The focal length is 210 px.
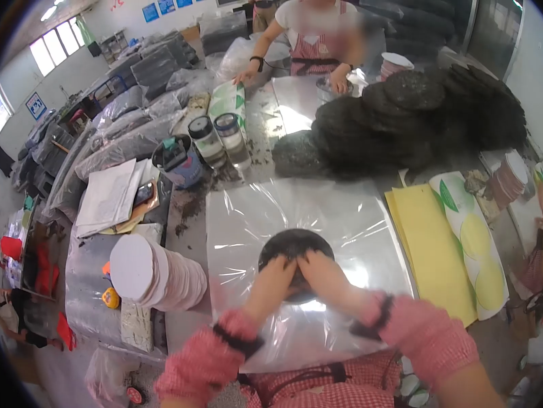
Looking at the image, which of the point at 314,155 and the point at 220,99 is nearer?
the point at 314,155

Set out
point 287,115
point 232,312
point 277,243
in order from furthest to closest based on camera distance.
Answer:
point 287,115 → point 277,243 → point 232,312

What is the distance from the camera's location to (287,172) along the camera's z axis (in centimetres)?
61.1

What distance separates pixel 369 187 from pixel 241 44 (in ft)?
5.813

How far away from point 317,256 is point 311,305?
4.28 inches

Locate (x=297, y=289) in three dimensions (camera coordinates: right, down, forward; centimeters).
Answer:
(5.5, 18.6, 42.4)

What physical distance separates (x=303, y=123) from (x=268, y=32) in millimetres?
602

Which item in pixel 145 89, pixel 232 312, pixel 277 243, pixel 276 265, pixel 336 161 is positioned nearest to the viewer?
pixel 232 312

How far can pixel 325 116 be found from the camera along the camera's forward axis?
595 millimetres

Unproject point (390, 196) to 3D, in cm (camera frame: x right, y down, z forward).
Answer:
(33.7, -2.3, 52.2)

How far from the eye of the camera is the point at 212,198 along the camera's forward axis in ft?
1.994

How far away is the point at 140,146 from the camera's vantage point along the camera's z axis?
2.504ft

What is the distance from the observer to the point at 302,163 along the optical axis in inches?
23.59

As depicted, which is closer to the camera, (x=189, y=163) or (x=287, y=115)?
(x=189, y=163)

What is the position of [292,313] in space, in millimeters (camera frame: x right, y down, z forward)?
(40, 221, 379)

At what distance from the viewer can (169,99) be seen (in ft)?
2.639

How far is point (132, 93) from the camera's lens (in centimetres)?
158.4

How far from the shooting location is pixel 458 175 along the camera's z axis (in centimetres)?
49.2

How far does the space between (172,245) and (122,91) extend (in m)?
2.445

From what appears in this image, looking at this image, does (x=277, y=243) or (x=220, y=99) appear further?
(x=220, y=99)

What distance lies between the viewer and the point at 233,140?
1.850 ft

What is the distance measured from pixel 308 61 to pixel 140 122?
37.34 inches

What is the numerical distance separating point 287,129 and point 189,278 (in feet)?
1.988
